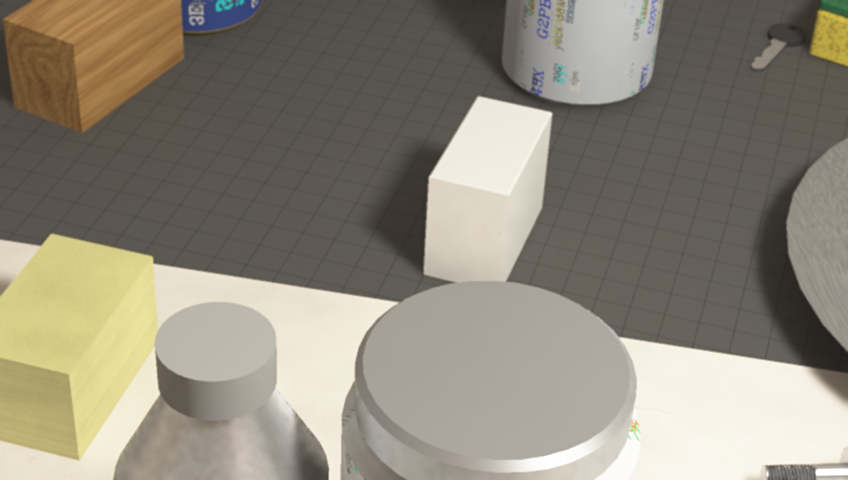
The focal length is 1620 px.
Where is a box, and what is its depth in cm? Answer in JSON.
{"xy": [486, 192], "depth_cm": 63.6}
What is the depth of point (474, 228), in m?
0.65
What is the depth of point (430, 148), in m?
0.75
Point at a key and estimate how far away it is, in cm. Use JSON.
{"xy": [778, 43], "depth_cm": 83.1}
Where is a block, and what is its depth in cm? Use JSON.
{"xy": [72, 342], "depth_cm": 56.6}
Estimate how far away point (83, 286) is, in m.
0.59
